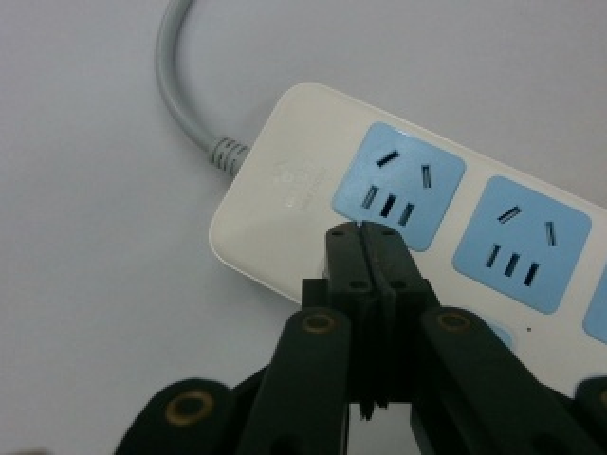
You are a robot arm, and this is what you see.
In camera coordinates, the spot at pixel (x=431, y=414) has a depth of 2.7 in.
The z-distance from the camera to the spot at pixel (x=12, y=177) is 7.2 in.
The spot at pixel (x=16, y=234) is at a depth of 7.0 in.
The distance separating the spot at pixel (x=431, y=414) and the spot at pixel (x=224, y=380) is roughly 4.2 in.
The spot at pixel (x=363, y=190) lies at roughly 5.5 in from the camera.
